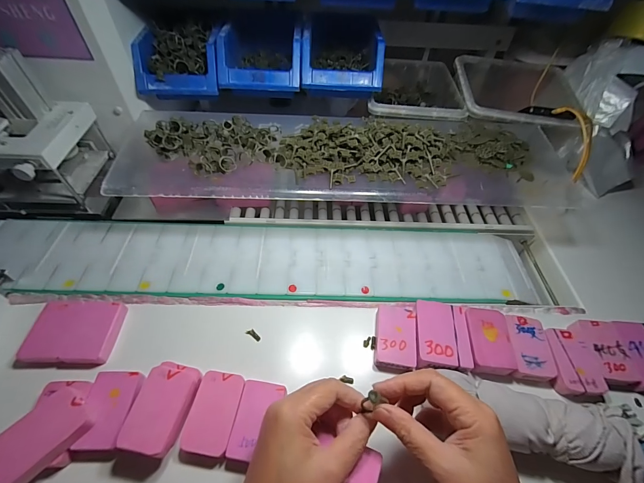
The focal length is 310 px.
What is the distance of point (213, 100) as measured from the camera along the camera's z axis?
66.9 cm

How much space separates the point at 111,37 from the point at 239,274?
0.37m

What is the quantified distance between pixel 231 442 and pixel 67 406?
0.15 metres

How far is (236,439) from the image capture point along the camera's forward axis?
0.29m

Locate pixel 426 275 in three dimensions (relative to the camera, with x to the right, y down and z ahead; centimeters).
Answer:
(14.5, 4.7, 42.6)

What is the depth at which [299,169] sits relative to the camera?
40.0 centimetres

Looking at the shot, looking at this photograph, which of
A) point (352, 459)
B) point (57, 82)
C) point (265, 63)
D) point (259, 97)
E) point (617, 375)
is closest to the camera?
point (352, 459)

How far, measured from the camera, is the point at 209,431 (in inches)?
11.53

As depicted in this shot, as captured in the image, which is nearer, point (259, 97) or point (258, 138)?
point (258, 138)

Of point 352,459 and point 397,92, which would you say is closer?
point 352,459

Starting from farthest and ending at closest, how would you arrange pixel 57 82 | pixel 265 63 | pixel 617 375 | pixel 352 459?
1. pixel 265 63
2. pixel 57 82
3. pixel 617 375
4. pixel 352 459

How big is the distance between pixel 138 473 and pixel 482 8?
2.174 feet

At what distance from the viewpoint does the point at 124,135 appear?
0.52 meters

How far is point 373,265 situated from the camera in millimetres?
429

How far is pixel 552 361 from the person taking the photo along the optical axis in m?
0.34

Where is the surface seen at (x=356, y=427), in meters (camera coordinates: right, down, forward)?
(0.027, 0.145, 0.239)

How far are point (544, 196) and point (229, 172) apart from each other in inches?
21.07

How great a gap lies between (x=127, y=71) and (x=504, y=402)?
63.6 centimetres

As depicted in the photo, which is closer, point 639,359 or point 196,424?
point 196,424

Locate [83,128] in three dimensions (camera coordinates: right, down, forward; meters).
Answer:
(-0.352, -0.167, 0.451)

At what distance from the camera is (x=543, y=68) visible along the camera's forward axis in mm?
547

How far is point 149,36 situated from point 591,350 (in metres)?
0.74

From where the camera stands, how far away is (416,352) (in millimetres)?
347
